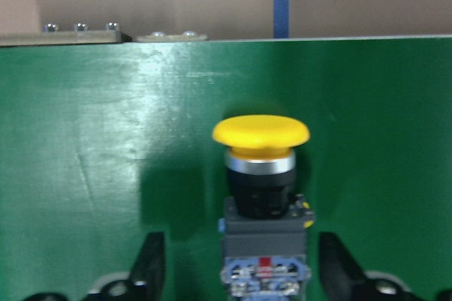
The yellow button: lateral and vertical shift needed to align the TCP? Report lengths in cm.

Right by 0.8 centimeters, then up by 5.3 centimeters

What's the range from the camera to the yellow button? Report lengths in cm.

Approximately 14.8 centimeters

